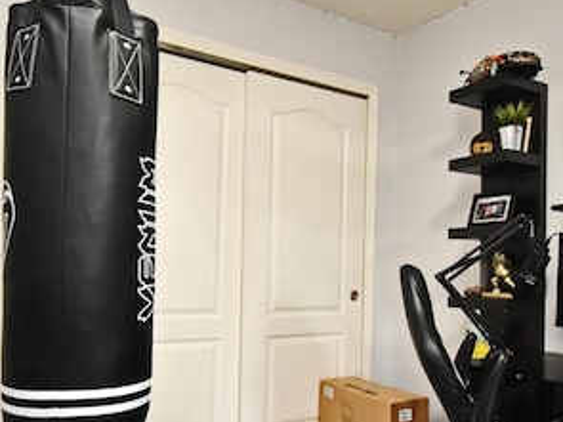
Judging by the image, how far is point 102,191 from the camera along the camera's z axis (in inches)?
43.9

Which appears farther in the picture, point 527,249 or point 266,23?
point 266,23

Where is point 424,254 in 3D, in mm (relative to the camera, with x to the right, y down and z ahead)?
(820, 262, 3090)

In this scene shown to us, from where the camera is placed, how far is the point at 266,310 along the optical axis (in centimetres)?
285

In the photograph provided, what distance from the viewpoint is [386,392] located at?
2.68 m

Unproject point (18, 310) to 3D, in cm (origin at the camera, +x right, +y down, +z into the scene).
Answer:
(-54, 21, 111)

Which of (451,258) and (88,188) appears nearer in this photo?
(88,188)

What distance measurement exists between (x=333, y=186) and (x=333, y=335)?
856 millimetres

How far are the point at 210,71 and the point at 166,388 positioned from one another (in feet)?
5.14

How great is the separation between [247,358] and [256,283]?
0.39 metres

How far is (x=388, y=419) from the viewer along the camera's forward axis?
2451 mm

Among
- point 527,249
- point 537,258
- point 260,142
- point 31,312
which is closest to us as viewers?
point 31,312

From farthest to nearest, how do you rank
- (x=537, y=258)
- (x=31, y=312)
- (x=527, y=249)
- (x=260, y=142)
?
(x=260, y=142) > (x=527, y=249) > (x=537, y=258) > (x=31, y=312)

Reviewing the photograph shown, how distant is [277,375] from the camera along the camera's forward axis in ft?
9.42

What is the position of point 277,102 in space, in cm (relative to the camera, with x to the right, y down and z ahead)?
(-2, -56, 299)

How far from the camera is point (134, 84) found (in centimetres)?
118

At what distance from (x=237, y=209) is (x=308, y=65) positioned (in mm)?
913

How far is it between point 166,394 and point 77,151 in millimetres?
1768

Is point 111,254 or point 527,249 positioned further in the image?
point 527,249

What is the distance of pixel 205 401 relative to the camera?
2.66 m

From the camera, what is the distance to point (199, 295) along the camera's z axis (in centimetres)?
268

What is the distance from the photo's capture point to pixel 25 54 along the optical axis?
1161mm

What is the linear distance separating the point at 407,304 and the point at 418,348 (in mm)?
119
